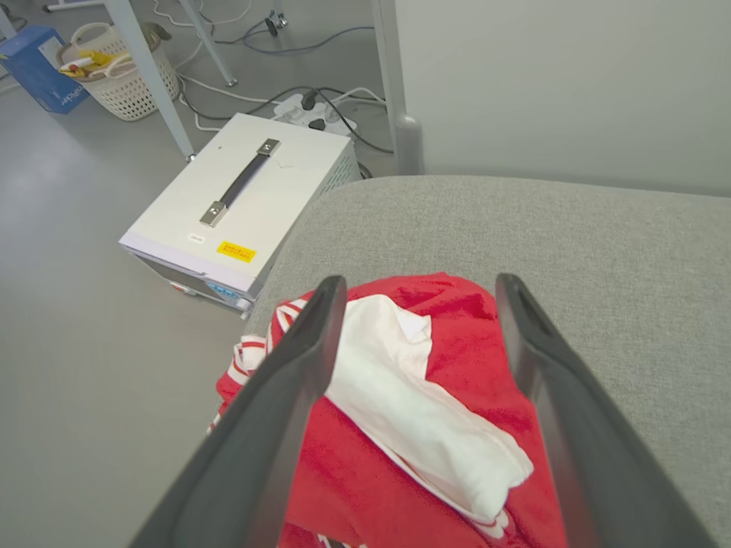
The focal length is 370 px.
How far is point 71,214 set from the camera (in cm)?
94.7

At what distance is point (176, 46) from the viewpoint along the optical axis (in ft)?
4.19

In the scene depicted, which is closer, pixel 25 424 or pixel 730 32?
pixel 730 32

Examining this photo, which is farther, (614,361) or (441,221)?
(441,221)

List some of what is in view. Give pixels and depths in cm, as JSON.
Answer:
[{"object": "white case", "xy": [241, 206], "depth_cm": 61.5}, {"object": "basket", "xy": [123, 75], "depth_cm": 95.5}, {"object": "blue box", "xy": [39, 69], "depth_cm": 105.8}, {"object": "garment", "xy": [469, 358], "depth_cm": 21.1}, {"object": "white sleeve", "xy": [409, 403], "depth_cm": 16.4}]

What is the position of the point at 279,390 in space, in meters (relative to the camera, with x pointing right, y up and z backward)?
(-0.016, -0.022, -0.073)

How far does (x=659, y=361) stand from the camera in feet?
0.70

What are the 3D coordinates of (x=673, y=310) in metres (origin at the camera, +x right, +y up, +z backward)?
(0.209, -0.025, -0.228)

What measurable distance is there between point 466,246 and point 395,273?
61 mm

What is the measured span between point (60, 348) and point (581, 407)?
94.2 cm

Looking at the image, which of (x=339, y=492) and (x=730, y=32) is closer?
(x=339, y=492)

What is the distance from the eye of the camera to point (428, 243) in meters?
0.30

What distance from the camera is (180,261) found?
58.1 centimetres

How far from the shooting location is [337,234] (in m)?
0.33

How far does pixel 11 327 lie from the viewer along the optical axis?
809 mm

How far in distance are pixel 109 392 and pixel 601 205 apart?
2.650ft

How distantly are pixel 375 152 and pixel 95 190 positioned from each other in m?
0.71

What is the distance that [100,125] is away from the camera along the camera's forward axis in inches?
43.91
